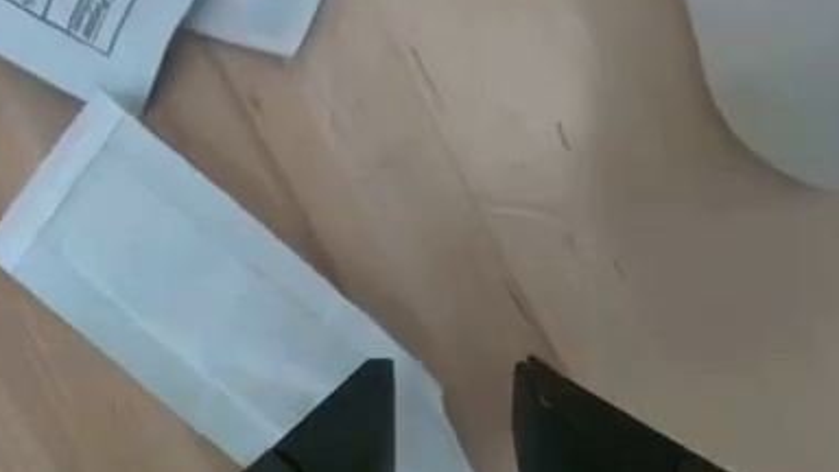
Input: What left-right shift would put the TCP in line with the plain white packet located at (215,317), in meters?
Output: Left by 0.041 metres.
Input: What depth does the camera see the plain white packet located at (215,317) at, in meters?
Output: 0.117 metres.
